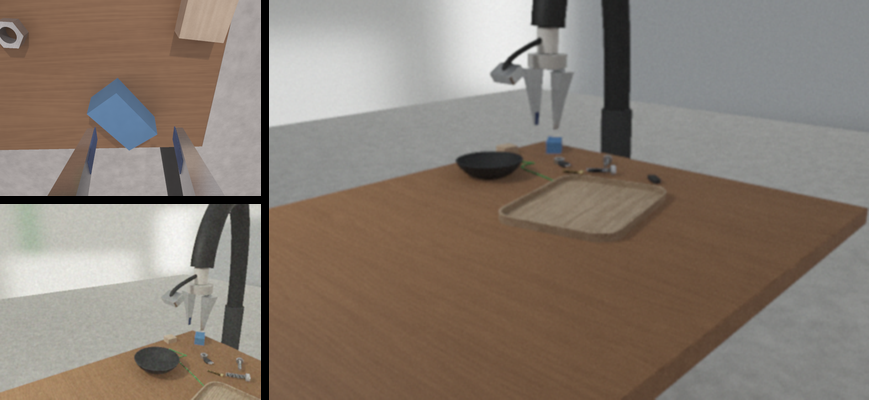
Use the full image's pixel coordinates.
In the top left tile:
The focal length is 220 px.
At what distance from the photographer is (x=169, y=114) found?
0.212 meters

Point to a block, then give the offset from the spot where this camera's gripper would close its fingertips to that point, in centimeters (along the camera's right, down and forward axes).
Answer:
(122, 115), offset (-1.0, -1.0, 2.8)

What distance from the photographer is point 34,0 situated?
0.155 meters

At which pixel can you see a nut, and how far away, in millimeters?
(18, 30), 156 millimeters

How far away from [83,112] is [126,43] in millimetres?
80

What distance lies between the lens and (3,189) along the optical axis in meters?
1.490

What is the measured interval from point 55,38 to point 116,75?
0.056 metres

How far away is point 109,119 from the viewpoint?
0.598 feet

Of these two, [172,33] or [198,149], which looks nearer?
[172,33]

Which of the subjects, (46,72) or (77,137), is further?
(77,137)

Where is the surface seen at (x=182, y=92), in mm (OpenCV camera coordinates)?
(48, -5, 198)

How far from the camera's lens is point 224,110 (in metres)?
1.133

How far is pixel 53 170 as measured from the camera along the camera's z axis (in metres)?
1.386

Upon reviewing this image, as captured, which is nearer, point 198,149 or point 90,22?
point 90,22

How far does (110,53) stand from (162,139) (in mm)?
109

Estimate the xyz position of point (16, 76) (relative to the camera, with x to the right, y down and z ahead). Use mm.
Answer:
(-98, -19, 188)

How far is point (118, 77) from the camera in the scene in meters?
0.189

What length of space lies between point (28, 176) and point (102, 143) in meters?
1.423

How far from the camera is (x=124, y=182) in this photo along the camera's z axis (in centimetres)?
145.8
